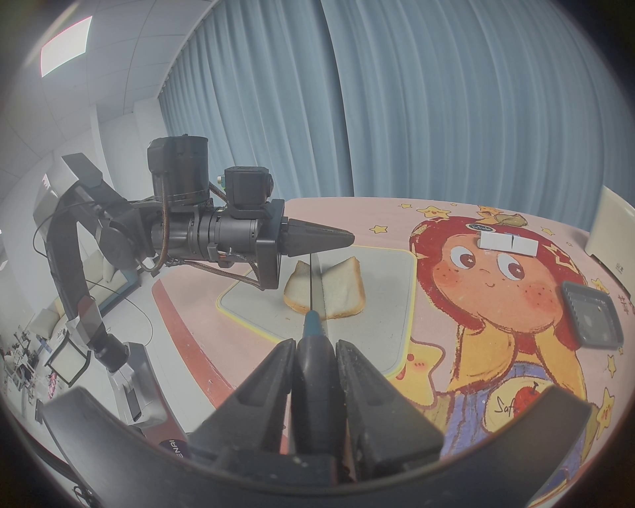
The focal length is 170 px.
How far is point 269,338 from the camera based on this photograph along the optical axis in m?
0.17

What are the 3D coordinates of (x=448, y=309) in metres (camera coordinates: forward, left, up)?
(0.153, -0.141, -0.059)

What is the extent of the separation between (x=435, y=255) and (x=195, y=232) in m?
0.30

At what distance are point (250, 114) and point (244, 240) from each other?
154.7cm

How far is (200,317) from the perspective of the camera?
209 millimetres

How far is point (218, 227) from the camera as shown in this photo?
13.8cm

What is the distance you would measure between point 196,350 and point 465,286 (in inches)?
13.24

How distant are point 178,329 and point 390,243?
361 mm

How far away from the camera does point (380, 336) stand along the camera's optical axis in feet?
0.48

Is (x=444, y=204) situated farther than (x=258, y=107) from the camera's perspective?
No

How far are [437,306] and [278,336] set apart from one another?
17.5 centimetres

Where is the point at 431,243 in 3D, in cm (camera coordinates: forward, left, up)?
(25.7, -19.1, 1.8)

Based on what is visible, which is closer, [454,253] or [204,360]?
[204,360]

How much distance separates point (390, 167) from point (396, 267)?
0.83 m

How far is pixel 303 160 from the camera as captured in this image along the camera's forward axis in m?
1.11

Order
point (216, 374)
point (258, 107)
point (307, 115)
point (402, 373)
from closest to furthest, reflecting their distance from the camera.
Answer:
point (402, 373) → point (216, 374) → point (307, 115) → point (258, 107)

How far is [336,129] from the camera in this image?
0.85 m

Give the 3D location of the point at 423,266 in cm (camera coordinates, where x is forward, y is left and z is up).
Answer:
(21.8, -14.9, -1.6)

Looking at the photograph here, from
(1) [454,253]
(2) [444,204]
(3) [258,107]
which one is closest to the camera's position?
(1) [454,253]

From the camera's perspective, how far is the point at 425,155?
28.00 inches

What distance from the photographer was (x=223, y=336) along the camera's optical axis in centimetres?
17.9

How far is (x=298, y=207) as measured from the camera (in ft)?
1.84

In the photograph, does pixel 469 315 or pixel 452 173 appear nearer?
pixel 469 315
